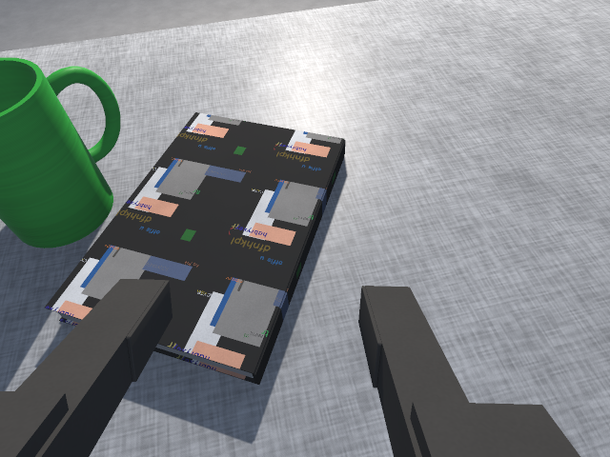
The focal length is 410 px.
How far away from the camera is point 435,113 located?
33.9cm

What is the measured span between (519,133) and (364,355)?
22.4 centimetres

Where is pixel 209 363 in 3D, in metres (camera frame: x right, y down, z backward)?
(-0.050, 0.070, -0.211)

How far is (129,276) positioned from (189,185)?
74mm

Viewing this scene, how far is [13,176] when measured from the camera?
0.217m

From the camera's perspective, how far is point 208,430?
0.193 metres

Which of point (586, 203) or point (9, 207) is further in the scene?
point (586, 203)

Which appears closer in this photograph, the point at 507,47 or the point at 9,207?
the point at 9,207

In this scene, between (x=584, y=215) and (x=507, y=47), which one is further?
(x=507, y=47)

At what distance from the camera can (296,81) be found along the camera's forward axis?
1.227 ft

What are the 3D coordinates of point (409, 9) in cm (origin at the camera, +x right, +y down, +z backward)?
(11.7, -24.5, -45.6)

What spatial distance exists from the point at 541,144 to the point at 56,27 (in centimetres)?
215.6

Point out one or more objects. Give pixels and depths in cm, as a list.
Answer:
- mug (50, 156): 22.5 cm
- book (216, 238): 24.3 cm

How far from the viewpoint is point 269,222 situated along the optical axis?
0.820 ft

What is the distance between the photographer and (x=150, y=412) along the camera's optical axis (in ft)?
0.654

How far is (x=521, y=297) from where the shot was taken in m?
0.232

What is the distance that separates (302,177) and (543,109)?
8.65 inches

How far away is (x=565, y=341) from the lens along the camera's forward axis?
21.5 cm
